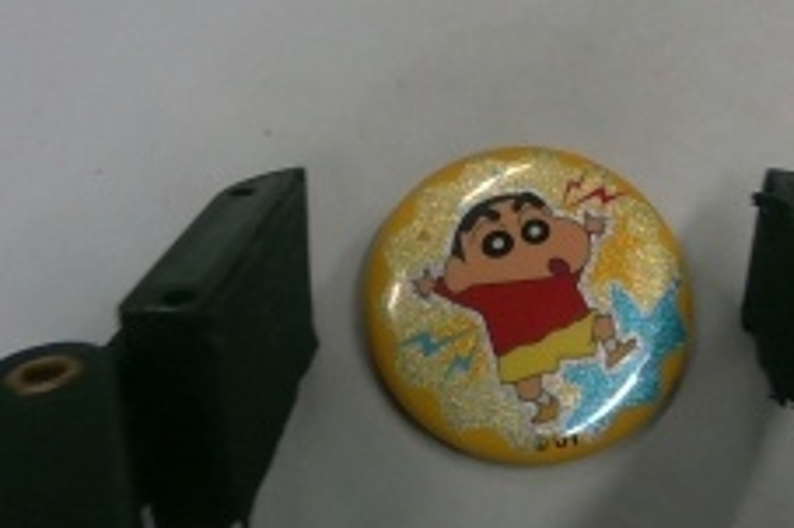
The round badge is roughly 4 cm across.
